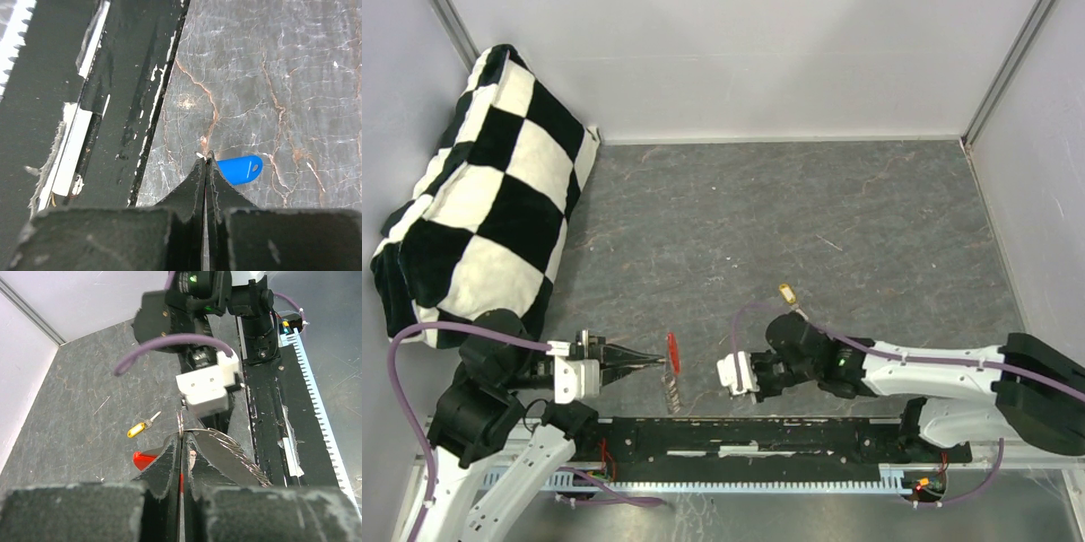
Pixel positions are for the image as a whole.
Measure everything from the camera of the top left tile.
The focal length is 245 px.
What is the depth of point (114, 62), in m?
0.21
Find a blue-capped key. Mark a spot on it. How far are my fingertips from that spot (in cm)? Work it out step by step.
Where the fingertips would meet: at (206, 163), depth ≈ 15.0 cm
Blue-capped key: at (241, 169), depth ≈ 19.9 cm
Ahead = object depth - fingertip depth = 19.9 - 15.0 = 4.9 cm
Right of the fingertips ≈ 2.8 cm
Down from the fingertips ≈ 1.0 cm
Distance = √(ahead² + right² + down²) = √(4.9² + 2.8² + 1.0²) = 5.7 cm
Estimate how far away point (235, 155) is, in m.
0.22
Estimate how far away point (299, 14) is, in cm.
25.0
